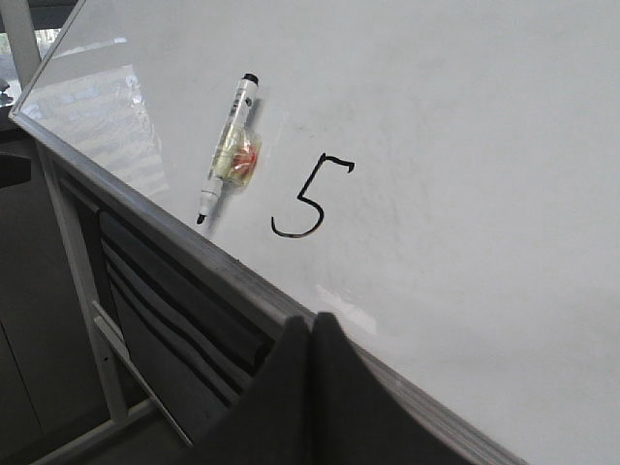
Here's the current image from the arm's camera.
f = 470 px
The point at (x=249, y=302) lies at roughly 13 in from the camera.
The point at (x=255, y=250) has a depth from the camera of 14 in.
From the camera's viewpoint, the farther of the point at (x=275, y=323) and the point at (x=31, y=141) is the point at (x=31, y=141).
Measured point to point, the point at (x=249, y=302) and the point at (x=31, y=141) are 28 in apart.
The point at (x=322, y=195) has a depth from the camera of 13 in.
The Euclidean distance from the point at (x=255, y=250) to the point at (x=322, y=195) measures 3 in.
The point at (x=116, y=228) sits 21 in from the camera.
